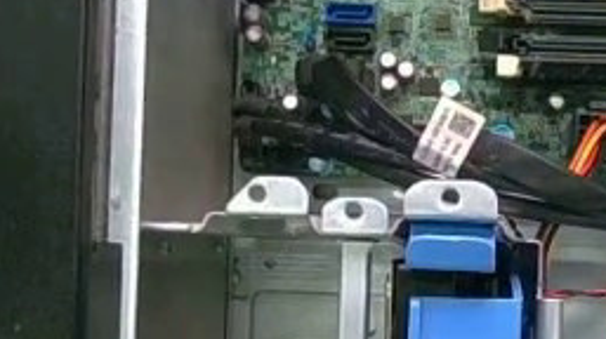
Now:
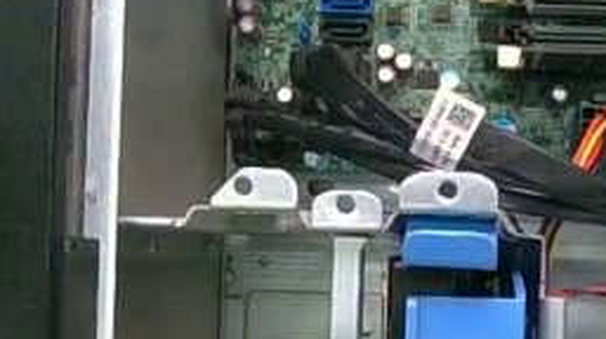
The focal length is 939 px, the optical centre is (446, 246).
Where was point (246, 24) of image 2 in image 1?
[253, 33]
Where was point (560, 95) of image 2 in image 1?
[557, 102]
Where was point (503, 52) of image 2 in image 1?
[502, 61]
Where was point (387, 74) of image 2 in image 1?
[390, 81]
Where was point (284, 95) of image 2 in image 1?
[289, 102]
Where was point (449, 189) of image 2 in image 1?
[451, 196]
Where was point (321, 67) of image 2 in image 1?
[327, 76]
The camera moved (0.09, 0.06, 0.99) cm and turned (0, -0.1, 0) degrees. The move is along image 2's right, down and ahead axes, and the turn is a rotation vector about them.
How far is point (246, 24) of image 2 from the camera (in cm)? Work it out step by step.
In image 1: (253, 33)
Lens distortion: small
Without the rotation = (253, 33) rotated by (0, 0.1, 0) degrees = (255, 33)
Shift in x = 255 - 246 = 9 px, too small to triangulate
Estimated depth ≈ 30.0 cm
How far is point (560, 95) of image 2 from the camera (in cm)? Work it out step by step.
In image 1: (557, 102)
Lens distortion: small
Without the rotation = (557, 102) rotated by (0, 0.1, 0) degrees = (559, 102)
Shift in y = 102 - 95 = 7 px, too small to triangulate
Estimated depth ≈ 29.9 cm
